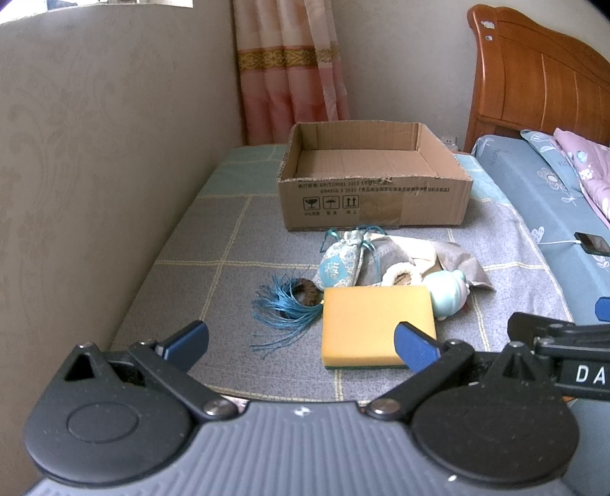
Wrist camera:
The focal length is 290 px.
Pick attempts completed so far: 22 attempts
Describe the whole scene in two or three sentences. A black and grey gripper with blue pads reaches toward a surface covered in a grey checked cloth. On the cloth are an open brown cardboard box, a yellow rectangular block, and a cluster of soft items including a blue tassel. A pink curtain hangs in the back corner, and a bed with a wooden headboard and blue bedding stands on the right.
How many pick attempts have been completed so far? 22 attempts
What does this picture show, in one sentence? A robotic gripper faces a cloth-covered surface holding an open cardboard box, a yellow block and a small pile of fabric items, with a bed alongside.
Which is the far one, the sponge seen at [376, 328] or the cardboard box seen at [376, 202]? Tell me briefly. The cardboard box is further.
